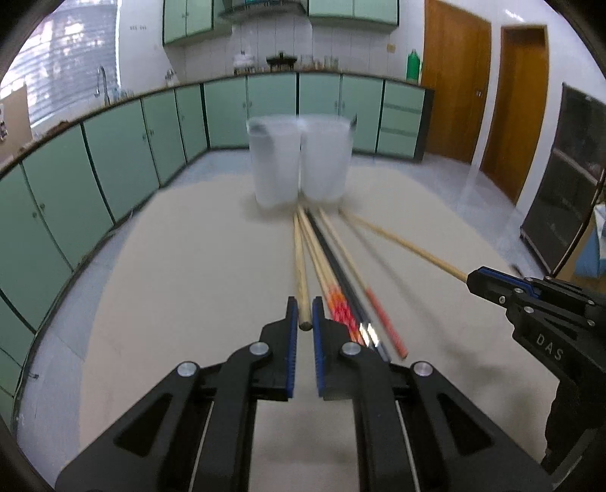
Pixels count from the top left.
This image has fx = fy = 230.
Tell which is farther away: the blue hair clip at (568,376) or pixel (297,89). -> No blue hair clip visible
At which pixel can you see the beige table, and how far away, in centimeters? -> (182,273), 24 centimetres
